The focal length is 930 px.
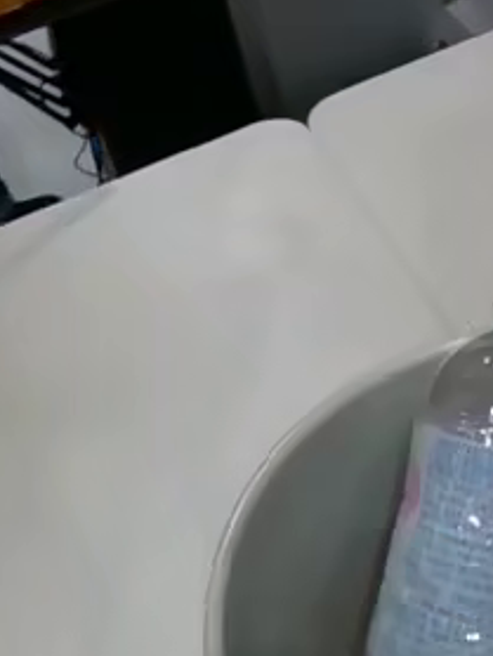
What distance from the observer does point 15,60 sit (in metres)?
1.446

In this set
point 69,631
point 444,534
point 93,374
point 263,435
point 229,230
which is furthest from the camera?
point 229,230

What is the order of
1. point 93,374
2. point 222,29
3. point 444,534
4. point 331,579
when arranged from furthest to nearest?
point 222,29, point 93,374, point 331,579, point 444,534

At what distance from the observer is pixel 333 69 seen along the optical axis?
1.449 meters

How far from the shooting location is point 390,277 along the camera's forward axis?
687mm

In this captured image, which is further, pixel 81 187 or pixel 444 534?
pixel 81 187

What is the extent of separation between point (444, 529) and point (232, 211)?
20.74 inches

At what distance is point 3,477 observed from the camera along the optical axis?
2.111 feet

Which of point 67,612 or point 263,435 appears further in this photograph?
point 263,435

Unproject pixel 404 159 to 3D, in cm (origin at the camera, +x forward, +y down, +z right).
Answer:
(77.6, -13.5, 12.9)

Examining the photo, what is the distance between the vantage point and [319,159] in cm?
80.2

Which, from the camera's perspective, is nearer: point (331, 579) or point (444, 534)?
point (444, 534)

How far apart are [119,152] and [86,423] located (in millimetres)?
815

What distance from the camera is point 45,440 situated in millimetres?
658

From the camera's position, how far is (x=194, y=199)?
0.805m

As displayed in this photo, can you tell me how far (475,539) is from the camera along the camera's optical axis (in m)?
0.279

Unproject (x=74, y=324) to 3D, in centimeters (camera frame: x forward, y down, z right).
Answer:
(73.4, -0.1, -13.3)

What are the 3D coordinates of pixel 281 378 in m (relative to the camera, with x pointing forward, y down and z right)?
(0.643, 0.036, 0.025)

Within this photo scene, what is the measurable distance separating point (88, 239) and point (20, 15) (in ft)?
1.551

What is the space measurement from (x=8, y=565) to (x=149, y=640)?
4.66 inches

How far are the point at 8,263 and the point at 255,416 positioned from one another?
0.973 ft

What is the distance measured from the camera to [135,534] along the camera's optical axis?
584 millimetres

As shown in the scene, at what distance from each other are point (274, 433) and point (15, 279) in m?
0.295
